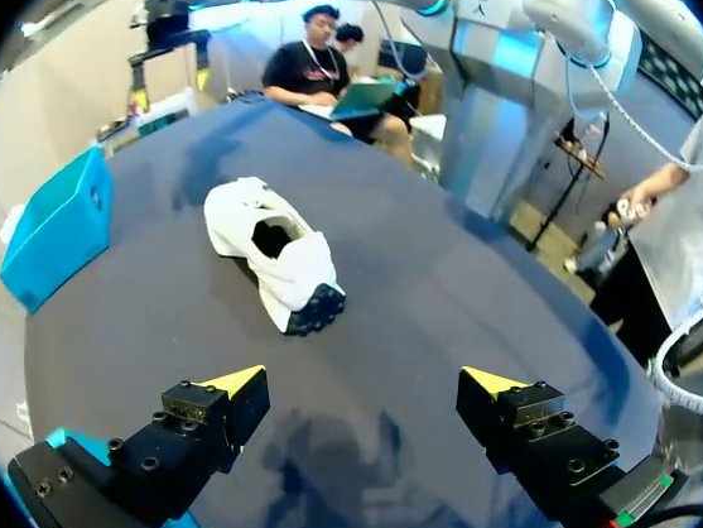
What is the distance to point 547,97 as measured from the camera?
39.6 cm

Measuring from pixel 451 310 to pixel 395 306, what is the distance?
7.6 cm

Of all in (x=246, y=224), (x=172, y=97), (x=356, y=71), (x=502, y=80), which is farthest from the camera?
(x=356, y=71)

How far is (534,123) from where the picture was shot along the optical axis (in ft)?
1.71

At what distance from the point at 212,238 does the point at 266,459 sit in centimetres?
31.1

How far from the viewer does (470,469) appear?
201mm

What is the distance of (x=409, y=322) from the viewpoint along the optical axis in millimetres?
321

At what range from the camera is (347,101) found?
1078 millimetres

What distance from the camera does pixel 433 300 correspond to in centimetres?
34.4

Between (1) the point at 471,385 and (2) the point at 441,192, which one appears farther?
(2) the point at 441,192

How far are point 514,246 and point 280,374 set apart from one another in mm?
435

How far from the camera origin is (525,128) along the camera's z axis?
1.799ft

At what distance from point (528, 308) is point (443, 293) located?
14.5 centimetres

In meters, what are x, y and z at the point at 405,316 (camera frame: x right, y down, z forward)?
(0.068, 0.066, 0.326)

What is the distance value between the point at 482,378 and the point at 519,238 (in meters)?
1.92

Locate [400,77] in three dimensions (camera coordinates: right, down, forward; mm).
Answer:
(465, -1867, 2166)

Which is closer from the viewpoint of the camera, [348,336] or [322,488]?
[322,488]

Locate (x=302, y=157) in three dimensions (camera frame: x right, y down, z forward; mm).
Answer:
(-114, -242, 568)

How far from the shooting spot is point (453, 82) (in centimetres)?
63.8

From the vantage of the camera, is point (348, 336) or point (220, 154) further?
point (220, 154)

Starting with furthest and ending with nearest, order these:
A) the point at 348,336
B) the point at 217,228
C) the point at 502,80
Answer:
the point at 502,80 → the point at 217,228 → the point at 348,336

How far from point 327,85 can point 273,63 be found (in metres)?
0.36

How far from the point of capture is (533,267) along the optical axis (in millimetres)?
396
